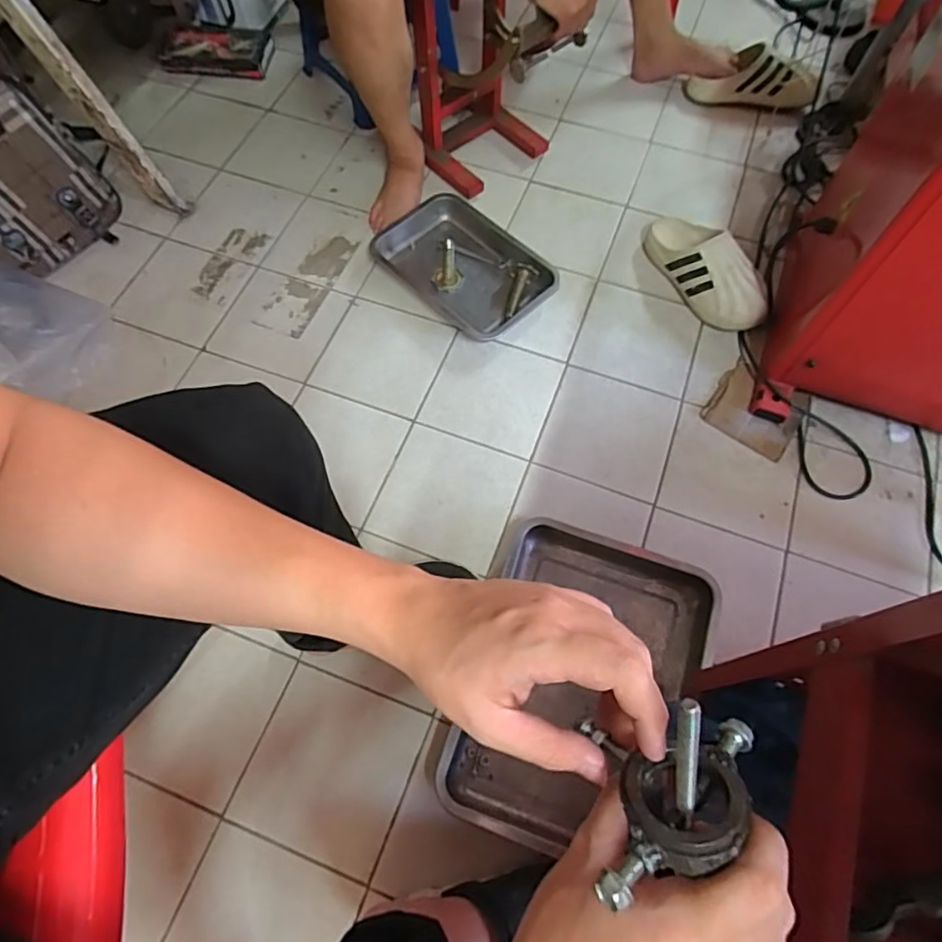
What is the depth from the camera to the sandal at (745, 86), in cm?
119.0
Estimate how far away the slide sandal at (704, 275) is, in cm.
100.9
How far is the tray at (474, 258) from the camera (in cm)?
106.2
